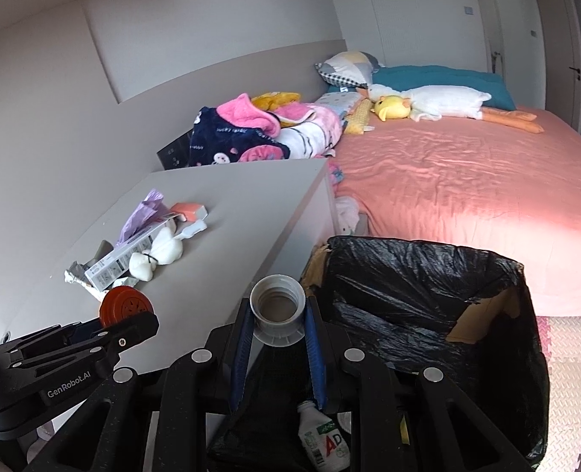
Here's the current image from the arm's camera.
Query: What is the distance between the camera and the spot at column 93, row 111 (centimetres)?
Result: Roughly 43.5 centimetres
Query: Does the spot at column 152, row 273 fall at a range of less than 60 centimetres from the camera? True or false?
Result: True
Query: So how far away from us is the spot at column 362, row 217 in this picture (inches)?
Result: Roughly 30.3 inches
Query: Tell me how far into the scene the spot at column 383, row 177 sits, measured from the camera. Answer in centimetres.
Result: Roughly 82.9 centimetres
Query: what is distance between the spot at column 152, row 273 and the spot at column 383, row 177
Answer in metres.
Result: Roughly 0.766 metres
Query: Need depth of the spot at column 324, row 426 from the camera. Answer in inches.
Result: Roughly 13.1 inches
